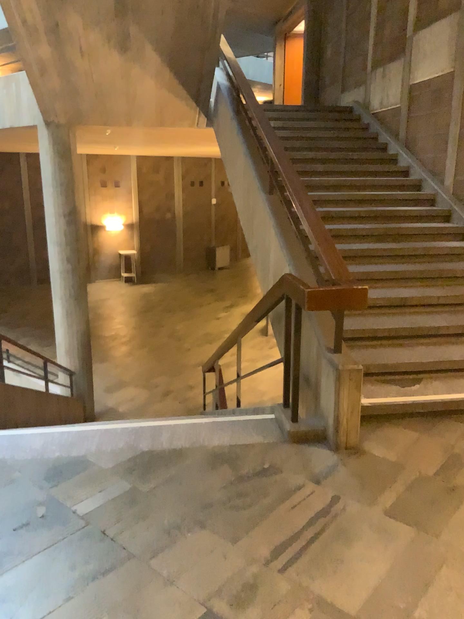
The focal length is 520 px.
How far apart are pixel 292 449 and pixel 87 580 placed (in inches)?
50.7

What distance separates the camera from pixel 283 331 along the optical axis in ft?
12.5

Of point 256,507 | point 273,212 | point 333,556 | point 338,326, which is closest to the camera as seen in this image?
point 333,556

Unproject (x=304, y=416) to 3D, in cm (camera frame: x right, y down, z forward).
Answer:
(45, 70, 319)

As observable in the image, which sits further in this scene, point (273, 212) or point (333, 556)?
point (273, 212)

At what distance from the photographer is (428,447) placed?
115 inches

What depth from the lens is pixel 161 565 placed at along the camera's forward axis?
2029 millimetres

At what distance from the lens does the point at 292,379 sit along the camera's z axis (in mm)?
3225

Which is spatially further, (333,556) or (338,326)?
(338,326)

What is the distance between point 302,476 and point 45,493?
49.5 inches

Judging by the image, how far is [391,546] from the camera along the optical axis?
7.02 feet

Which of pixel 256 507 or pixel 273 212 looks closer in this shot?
pixel 256 507

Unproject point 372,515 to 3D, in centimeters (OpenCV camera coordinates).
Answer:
(64, 96, 234)

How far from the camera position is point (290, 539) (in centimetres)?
218

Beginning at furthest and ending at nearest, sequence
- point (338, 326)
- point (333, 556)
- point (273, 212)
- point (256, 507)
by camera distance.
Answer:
point (273, 212), point (338, 326), point (256, 507), point (333, 556)

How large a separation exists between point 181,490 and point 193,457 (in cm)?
31

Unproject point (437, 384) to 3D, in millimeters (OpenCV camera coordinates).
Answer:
(1361, 539, 3410)

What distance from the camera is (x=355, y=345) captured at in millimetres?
3762

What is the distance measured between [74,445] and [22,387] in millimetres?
1946

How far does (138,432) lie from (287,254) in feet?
5.78

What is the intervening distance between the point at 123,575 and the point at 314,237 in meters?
2.18

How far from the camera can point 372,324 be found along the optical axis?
3832 mm

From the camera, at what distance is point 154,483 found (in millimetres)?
2564
